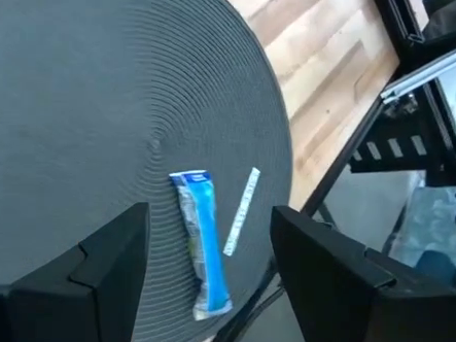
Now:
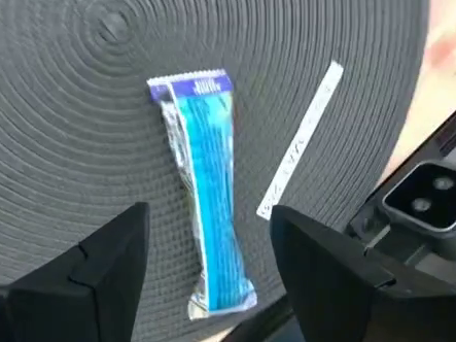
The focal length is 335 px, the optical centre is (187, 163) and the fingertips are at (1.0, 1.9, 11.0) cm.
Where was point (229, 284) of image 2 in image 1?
[218, 293]
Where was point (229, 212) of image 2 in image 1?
[215, 247]
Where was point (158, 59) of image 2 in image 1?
[174, 163]
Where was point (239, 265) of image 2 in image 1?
[222, 281]
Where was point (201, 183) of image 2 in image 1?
[203, 228]
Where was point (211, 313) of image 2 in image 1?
[209, 313]
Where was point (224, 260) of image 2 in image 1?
[216, 276]
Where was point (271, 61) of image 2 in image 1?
[225, 166]
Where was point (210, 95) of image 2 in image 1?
[202, 182]
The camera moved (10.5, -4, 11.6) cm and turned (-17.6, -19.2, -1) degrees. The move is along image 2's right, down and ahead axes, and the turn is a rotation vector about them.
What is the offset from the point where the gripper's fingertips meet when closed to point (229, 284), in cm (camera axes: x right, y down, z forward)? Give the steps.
Match in image 1: (218, 293)
Lens distortion: small
With the camera's turn undone = (218, 293) rotated by (17.6, 19.2, 1) degrees = (332, 191)
Parallax in x = 332 - 229 = 103 px
Pixels from centre = 332 - 187 = 145 px
Depth = (focal length × move right - pixels from centre × move ahead) / parallax = (335 × 10.5 - 145 × 11.6) / 103 = (3517.5 - 1682) / 103 = 1835.5 / 103 = 17.8 cm
Right of the camera = (x - centre x) × depth / focal length = (229 - 187) × 17.8 / 335 = 2.2 cm
Down from the camera = (y - centre y) × depth / focal length = (284 - 163) × 17.8 / 335 = 6.4 cm
Offset = (right, down, depth) - fingertips = (2.2, 6.4, 17.8) - (1.0, 1.9, 11.0) = (1.2, 4.5, 6.8) cm
Would closing now pinch that exact spot? no
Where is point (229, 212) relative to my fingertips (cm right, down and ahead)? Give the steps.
Match in image 1: (215, 247)
Lens distortion: small
With the camera's turn undone = (215, 247) rotated by (17.6, 19.2, 1) degrees = (333, 146)
Parallax in x = 333 - 229 = 104 px
Pixels from centre = 333 - 187 = 146 px
Depth = (focal length × move right - pixels from centre × move ahead) / parallax = (335 × 10.5 - 146 × 11.6) / 104 = (3517.5 - 1693.6) / 104 = 1823.9 / 104 = 17.5 cm
Right of the camera = (x - centre x) × depth / focal length = (229 - 187) × 17.5 / 335 = 2.2 cm
Down from the camera = (y - centre y) × depth / focal length = (212 - 163) × 17.5 / 335 = 2.6 cm
Offset = (right, down, depth) - fingertips = (2.2, 2.6, 17.5) - (1.0, 1.9, 11.0) = (1.2, 0.7, 6.5) cm
Would closing now pinch that exact spot? no
